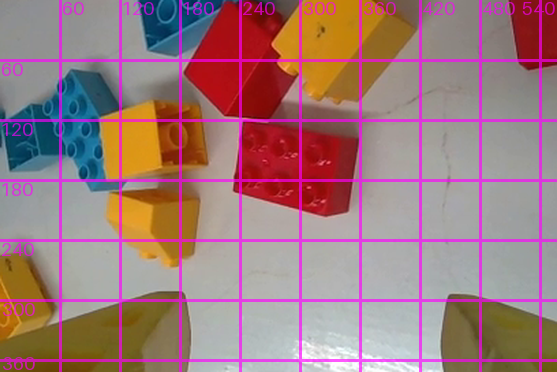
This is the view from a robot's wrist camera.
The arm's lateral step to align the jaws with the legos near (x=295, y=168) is 0.008m left.
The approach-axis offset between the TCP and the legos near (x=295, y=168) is 0.118m.
